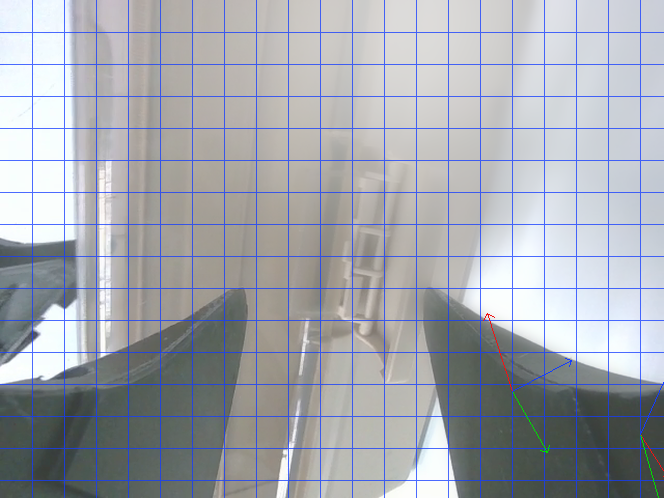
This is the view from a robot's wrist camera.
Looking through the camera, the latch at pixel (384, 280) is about 172 mm away.
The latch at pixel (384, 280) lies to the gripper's right.
